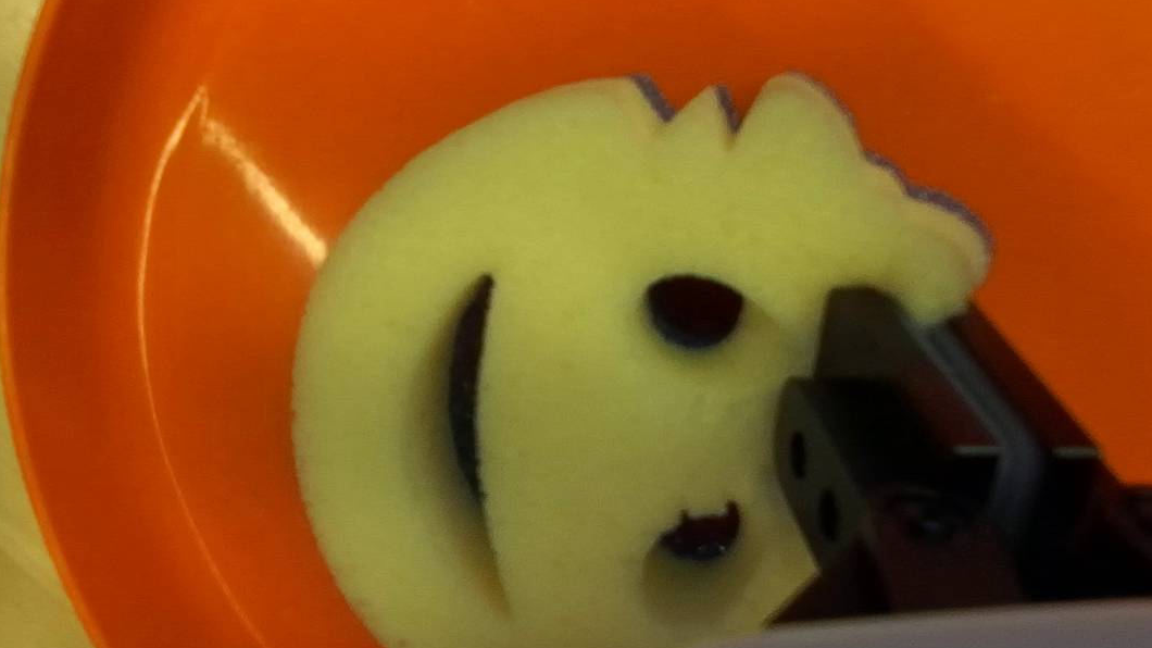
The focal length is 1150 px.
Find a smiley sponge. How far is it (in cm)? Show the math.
Pixel: (579, 275)
Edges: (376, 636), (834, 102)
Size in pixels = sqrt((834 - 376)^2 + (636 - 102)^2) = 704 px
Actual size: about 10.5 cm
Distance from the camera = focal length * actual size / size in pixels = 1150 * 10.5 / 704 = 17.2 cm
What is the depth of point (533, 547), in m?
0.174
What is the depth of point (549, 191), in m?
0.159
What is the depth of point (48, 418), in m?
0.208
